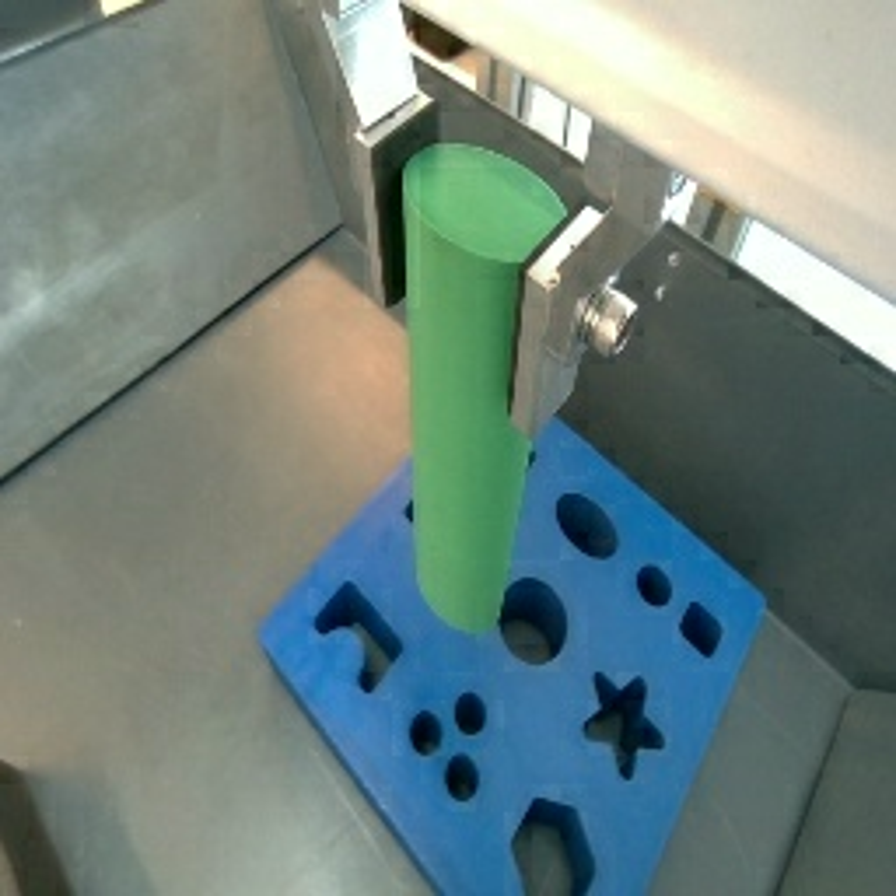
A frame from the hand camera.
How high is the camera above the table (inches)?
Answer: The camera is 14.5 in above the table.
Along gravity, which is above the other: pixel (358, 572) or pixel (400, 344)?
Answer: Of pixel (358, 572) and pixel (400, 344), pixel (358, 572) is higher.
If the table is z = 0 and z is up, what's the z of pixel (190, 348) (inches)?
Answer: Pixel (190, 348) is 0.0 in above the table.
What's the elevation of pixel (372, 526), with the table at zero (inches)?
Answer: Measured up from the table, pixel (372, 526) is at 2.0 in.
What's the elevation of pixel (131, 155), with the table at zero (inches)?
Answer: Relative to the table, the height of pixel (131, 155) is 3.7 in.
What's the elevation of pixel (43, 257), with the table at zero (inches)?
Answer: Measured up from the table, pixel (43, 257) is at 3.0 in.
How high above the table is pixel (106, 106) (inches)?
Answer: Relative to the table, the height of pixel (106, 106) is 4.7 in.
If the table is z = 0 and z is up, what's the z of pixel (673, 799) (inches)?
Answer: Relative to the table, the height of pixel (673, 799) is 2.0 in.
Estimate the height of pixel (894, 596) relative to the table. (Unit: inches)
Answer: Pixel (894, 596) is 2.3 in above the table.
